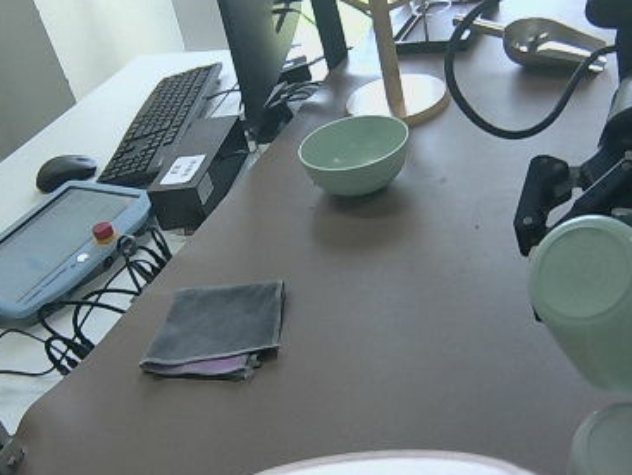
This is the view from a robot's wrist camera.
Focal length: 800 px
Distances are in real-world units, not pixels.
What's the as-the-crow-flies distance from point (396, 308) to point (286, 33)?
~0.7 meters
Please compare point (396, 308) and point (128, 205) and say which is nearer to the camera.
point (396, 308)
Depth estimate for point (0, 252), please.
~1.2 meters
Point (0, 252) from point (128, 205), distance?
~0.2 meters
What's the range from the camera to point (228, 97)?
~1.5 meters
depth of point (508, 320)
~0.7 meters
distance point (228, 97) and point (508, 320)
~0.9 meters
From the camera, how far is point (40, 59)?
~2.5 meters
